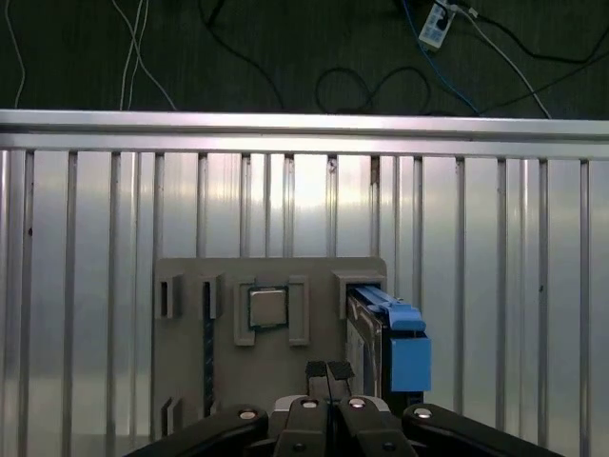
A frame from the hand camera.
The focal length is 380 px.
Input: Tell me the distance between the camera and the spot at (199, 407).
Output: 33.0 centimeters
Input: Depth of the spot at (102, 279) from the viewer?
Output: 34.4 centimeters
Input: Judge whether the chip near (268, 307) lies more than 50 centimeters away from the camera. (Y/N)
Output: N
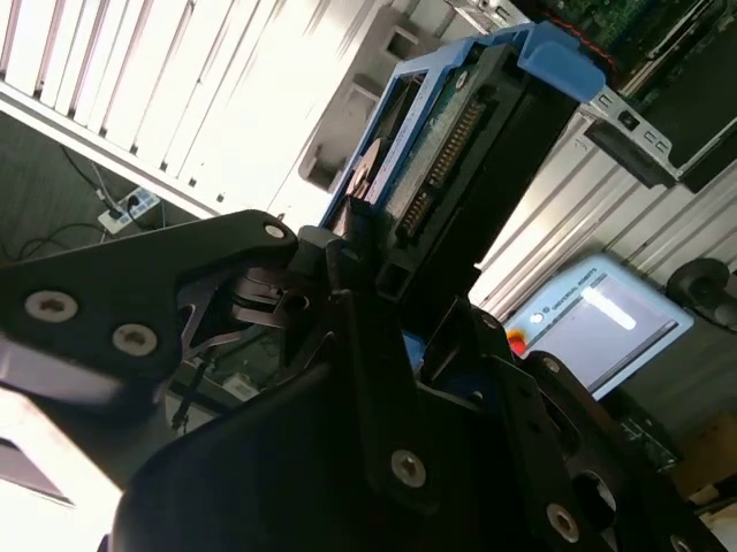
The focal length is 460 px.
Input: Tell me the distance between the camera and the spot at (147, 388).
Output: 6.5 centimeters
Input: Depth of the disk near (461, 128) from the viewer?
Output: 11.6 centimeters
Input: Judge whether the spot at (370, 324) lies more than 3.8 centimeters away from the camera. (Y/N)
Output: Y
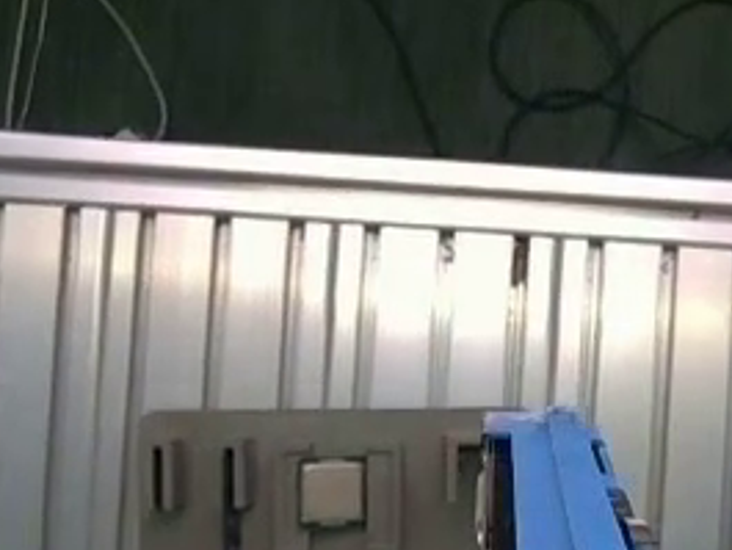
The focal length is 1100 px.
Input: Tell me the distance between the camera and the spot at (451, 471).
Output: 55.8 centimeters
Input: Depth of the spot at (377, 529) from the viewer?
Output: 55.8 centimeters
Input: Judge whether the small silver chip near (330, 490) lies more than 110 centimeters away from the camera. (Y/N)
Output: N
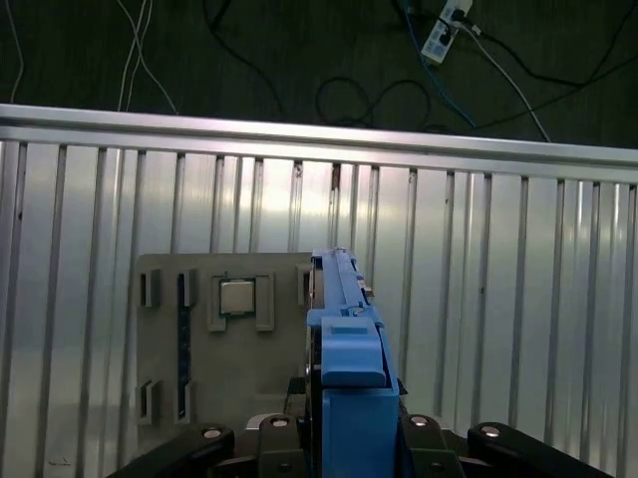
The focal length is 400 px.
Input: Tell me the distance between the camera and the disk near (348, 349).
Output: 11.3 centimeters
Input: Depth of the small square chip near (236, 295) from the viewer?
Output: 38.3 centimeters
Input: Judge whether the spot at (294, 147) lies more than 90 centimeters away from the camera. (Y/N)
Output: N
